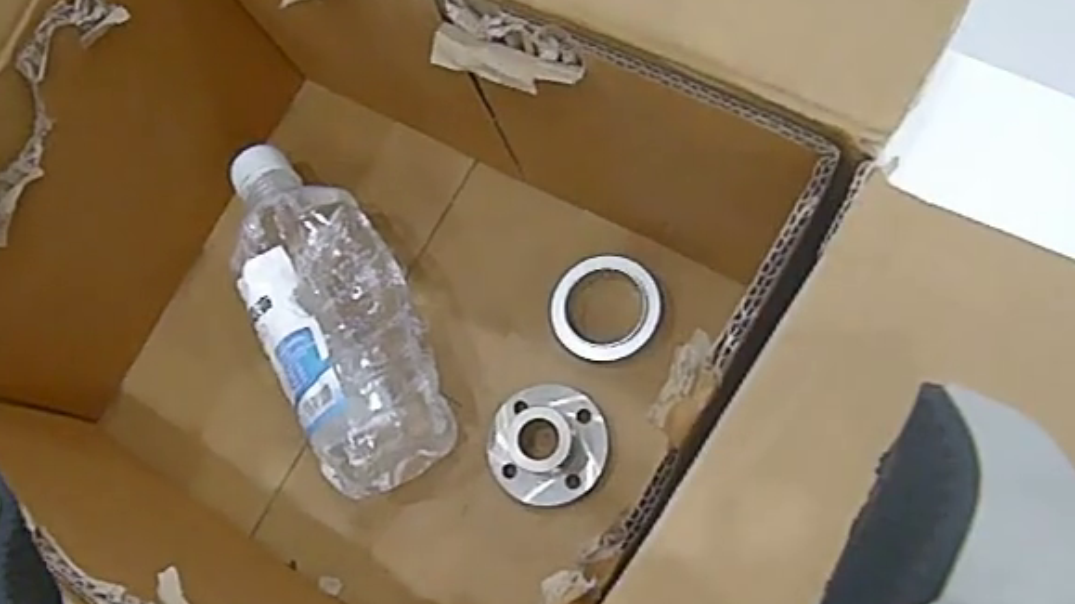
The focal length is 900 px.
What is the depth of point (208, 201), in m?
0.478
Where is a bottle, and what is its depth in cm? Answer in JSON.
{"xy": [320, 281], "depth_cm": 41.0}
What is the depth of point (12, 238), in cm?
38.8
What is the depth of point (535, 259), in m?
0.437
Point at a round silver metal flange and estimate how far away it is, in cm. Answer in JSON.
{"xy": [552, 445], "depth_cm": 41.5}
